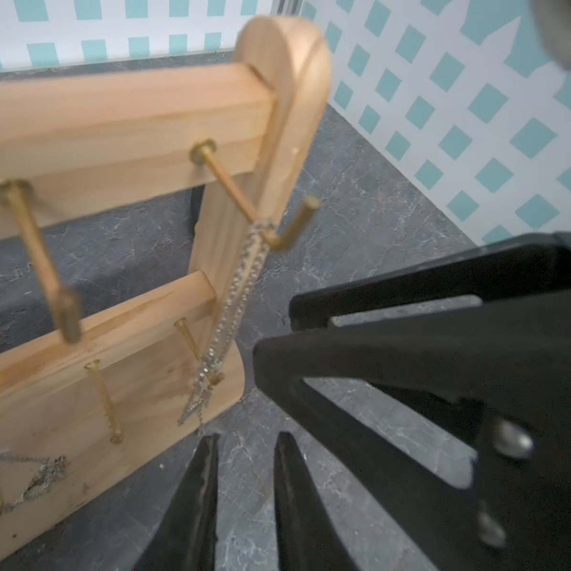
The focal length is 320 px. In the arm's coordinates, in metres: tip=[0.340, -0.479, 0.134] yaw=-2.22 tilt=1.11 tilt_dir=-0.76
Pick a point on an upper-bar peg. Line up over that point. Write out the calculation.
Upper-bar peg: pixel (14, 189)
Going straight down, the gripper lands at: (200, 490)
Error right in the image ≈ -0.056 m
Error up in the image ≈ 0.030 m
Image right, in the arm's axes = (cos(yaw), sin(yaw)) = (cos(-2.22), sin(-2.22)) = (-0.605, -0.797)
Image up, in the arm's axes = (-sin(yaw), cos(yaw)) = (0.797, -0.605)
Move = error right · image right + error up · image up = -0.056 · (-0.605, -0.797) + 0.030 · (0.797, -0.605) = (0.058, 0.026) m
Target = tip + move = (0.340, -0.479) + (0.058, 0.026) = (0.398, -0.453) m
Distance to move = √(0.058² + 0.026²) = 0.064 m
Lined up already (within 0.02 m)? 0.064 ≥ 0.02, so no
